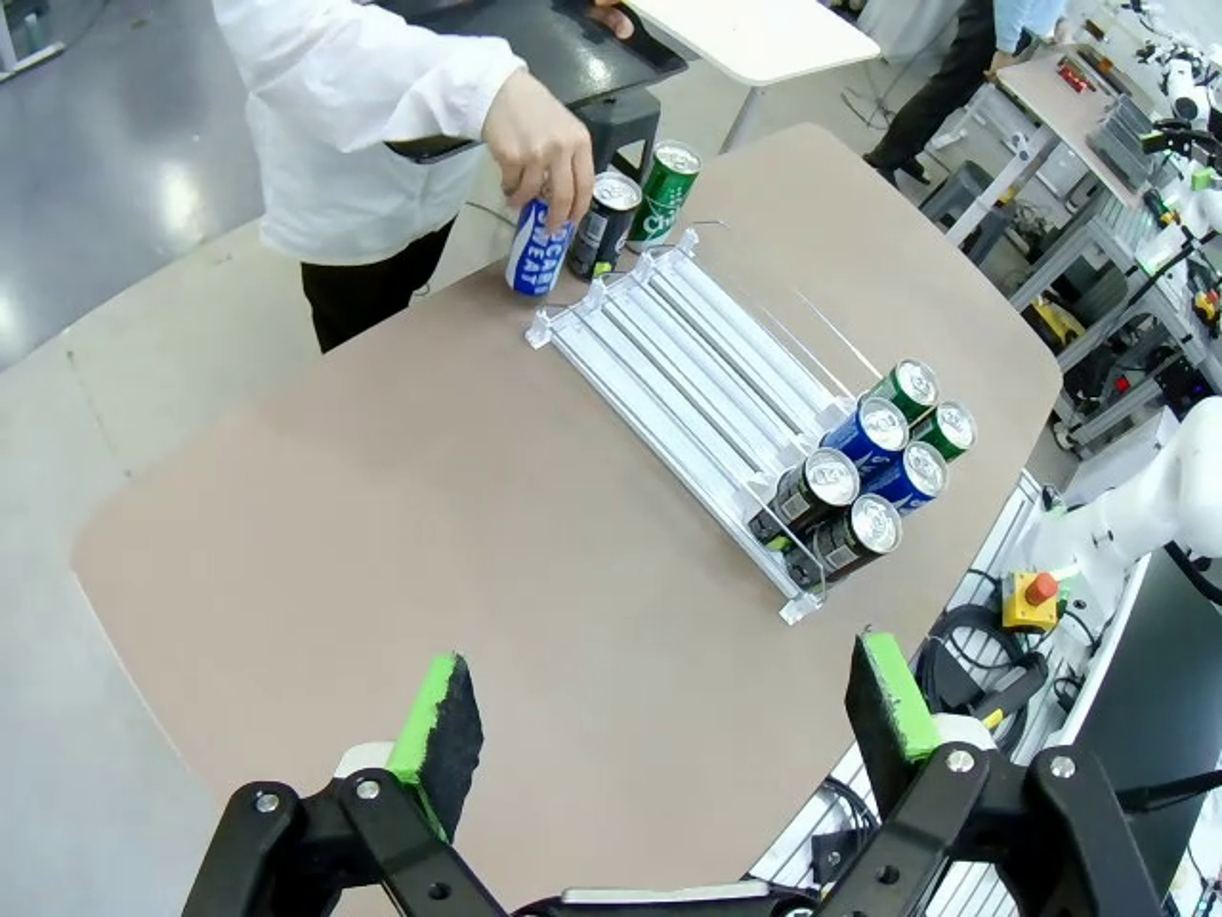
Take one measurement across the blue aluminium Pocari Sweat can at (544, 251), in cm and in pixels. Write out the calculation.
Physical size ≈ 4.7 cm
Edge pixels: (515, 241), (562, 257)
Size in pixels = √((562 − 515)² + (257 − 241)²) = 50 px
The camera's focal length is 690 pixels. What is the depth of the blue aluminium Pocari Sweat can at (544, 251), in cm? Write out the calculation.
Depth = focal length × physical size / size in pixels = 690 × 4.7 / 50 = 64.9 cm
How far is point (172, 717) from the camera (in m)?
0.442
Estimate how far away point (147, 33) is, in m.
1.957
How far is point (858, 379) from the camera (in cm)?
77.8
